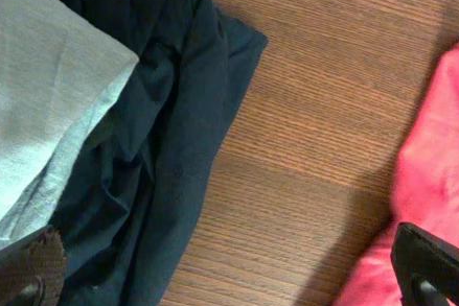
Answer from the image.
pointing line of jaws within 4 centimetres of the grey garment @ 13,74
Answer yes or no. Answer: no
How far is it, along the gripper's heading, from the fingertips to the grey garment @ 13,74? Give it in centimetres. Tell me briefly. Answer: About 5.3 centimetres.
